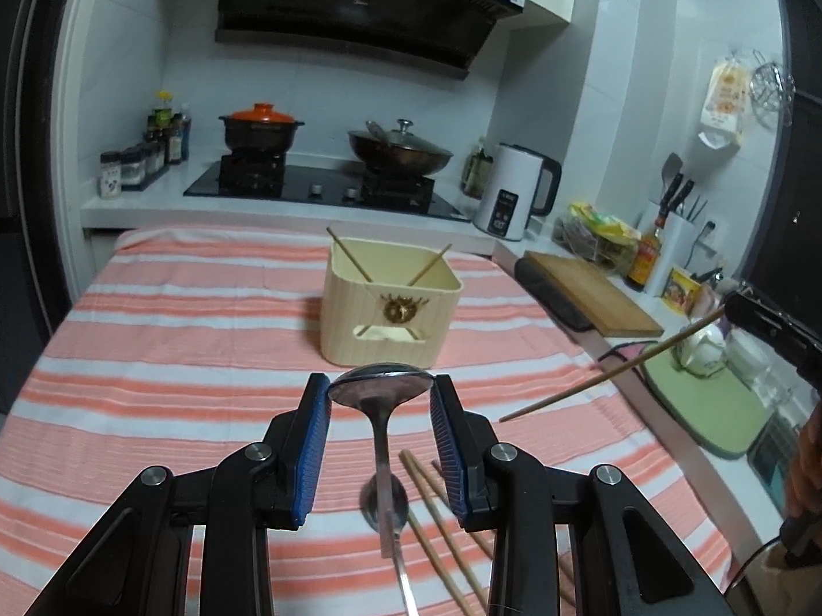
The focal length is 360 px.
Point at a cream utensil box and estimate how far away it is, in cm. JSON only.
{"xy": [382, 319], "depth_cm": 42.0}
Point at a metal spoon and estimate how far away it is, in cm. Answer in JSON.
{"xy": [373, 389], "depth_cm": 11.1}
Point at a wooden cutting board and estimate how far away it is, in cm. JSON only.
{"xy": [588, 288], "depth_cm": 66.0}
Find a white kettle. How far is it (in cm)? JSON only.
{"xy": [517, 192], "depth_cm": 82.5}
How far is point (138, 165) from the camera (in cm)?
70.4
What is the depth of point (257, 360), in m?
0.423
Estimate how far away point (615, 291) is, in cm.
69.1
